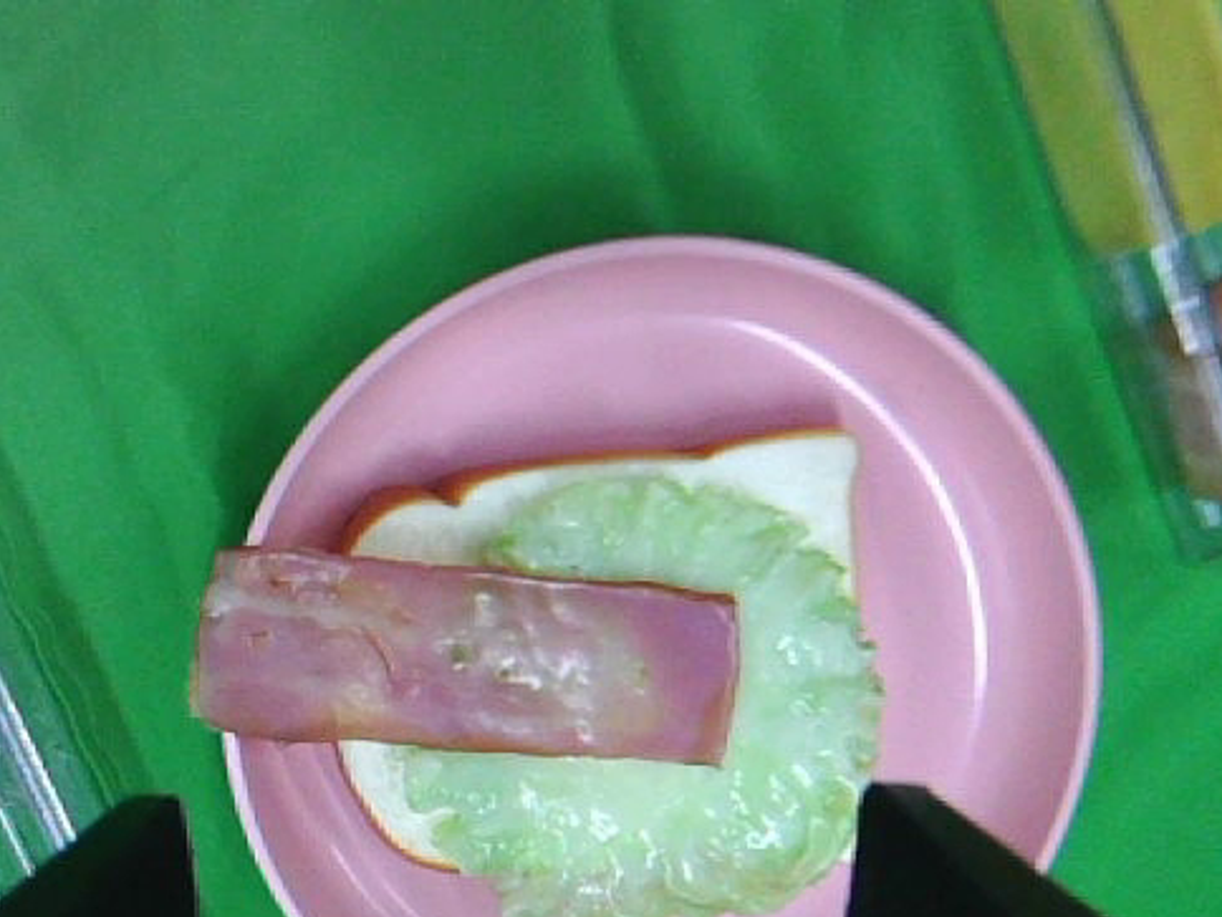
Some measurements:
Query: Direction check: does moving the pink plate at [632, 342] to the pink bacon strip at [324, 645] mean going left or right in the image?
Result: left
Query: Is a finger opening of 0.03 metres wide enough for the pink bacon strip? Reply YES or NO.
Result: NO
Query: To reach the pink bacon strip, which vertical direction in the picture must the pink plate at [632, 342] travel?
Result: down
